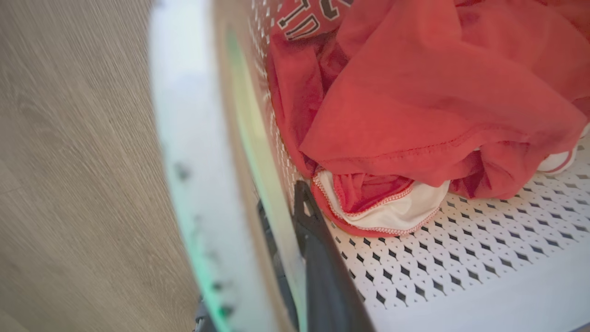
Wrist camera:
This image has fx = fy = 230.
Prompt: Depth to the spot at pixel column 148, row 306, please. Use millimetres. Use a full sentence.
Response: The estimated depth of the spot at pixel column 148, row 306 from the camera is 379 mm.

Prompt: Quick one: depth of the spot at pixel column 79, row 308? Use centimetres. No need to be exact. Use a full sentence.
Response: The camera sees the spot at pixel column 79, row 308 at a depth of 36 cm.

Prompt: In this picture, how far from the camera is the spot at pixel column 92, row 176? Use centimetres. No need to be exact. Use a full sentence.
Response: Seen from the camera, the spot at pixel column 92, row 176 lies at a depth of 29 cm.

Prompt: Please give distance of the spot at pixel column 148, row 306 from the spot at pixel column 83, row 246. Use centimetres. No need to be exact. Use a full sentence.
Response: The spot at pixel column 148, row 306 and the spot at pixel column 83, row 246 are 15 cm apart.

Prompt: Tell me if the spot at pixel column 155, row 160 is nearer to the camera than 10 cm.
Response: No.

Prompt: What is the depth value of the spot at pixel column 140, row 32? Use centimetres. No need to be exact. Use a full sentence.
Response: The range from the camera to the spot at pixel column 140, row 32 is 24 cm.

